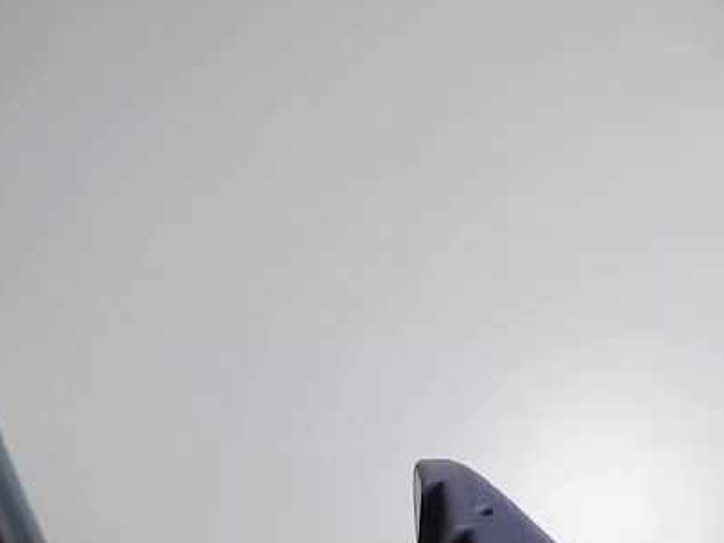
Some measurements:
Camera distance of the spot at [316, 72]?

13.6 in

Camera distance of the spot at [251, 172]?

12.9 in

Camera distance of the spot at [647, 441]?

11.2 in

